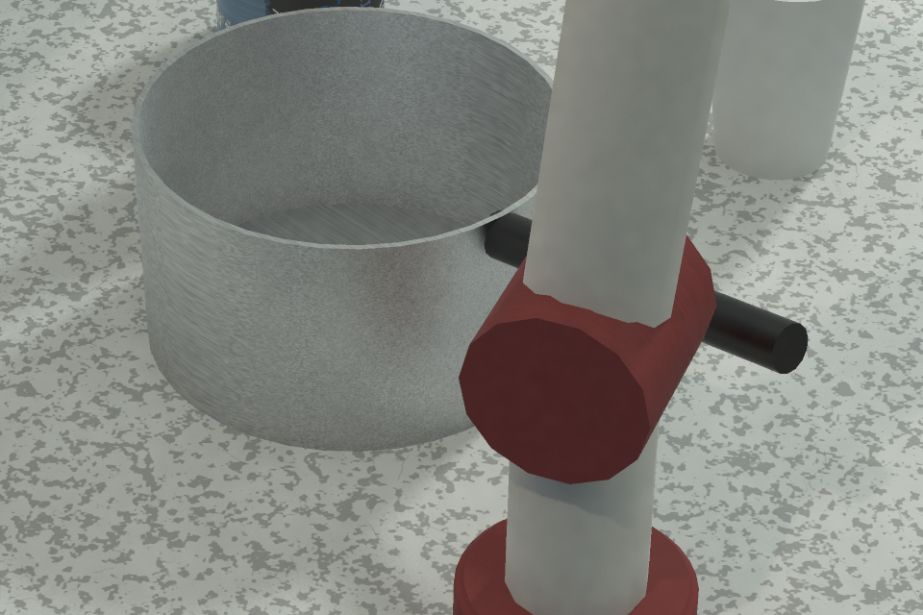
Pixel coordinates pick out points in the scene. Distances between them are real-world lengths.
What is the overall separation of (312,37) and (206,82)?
0.058 meters

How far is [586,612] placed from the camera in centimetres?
132.7

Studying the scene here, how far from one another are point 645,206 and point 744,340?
0.137 meters

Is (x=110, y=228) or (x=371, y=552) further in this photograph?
(x=110, y=228)

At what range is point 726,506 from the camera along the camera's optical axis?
144.8 centimetres

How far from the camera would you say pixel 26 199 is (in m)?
1.628

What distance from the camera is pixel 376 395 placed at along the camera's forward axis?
145.5 centimetres

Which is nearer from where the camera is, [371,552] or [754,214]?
[371,552]

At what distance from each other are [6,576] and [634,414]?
317mm

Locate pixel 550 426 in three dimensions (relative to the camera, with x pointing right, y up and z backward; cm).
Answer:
(3.4, -4.6, -125.6)

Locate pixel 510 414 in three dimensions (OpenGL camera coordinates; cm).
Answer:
(1.9, -4.2, -126.0)

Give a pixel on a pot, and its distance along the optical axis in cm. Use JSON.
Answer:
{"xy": [348, 172], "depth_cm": 161.3}

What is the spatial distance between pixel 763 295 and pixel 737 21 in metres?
0.137

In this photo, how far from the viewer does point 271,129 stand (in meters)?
1.588

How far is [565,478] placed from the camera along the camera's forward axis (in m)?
1.268

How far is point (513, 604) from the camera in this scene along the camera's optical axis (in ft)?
4.398

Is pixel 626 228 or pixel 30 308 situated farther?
pixel 30 308

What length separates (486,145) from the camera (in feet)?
5.170
